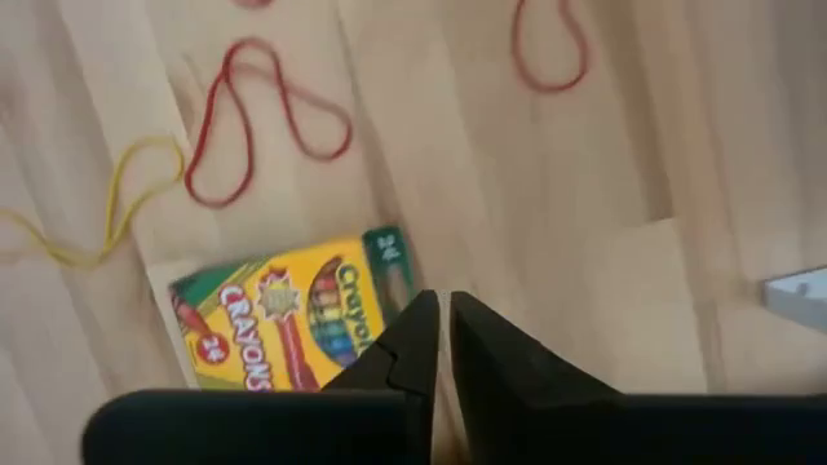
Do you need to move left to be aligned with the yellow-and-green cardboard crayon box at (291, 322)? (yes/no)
yes
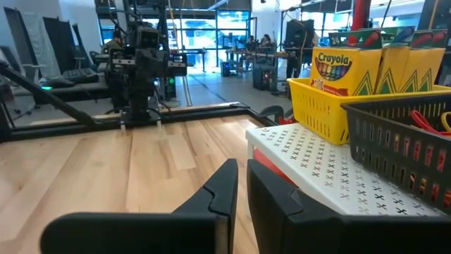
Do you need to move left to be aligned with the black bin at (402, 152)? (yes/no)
no
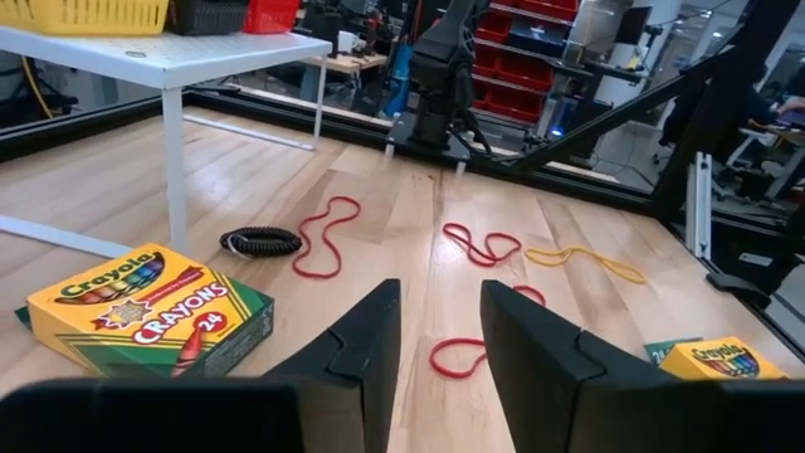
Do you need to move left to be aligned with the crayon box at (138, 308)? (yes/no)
yes
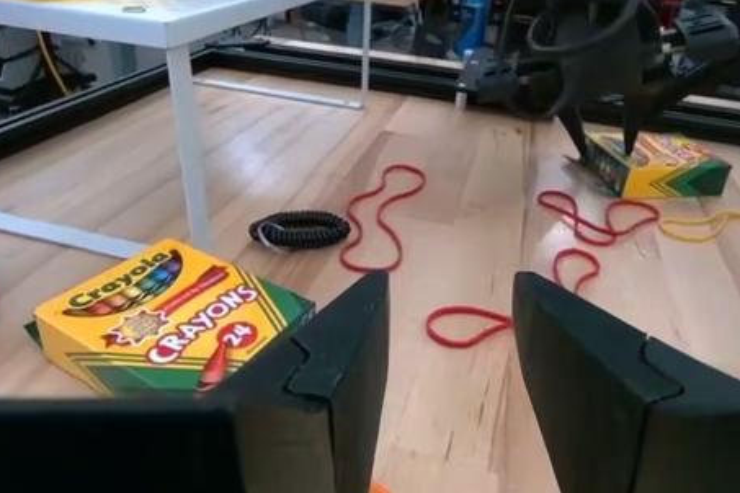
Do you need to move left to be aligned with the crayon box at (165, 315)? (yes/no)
yes
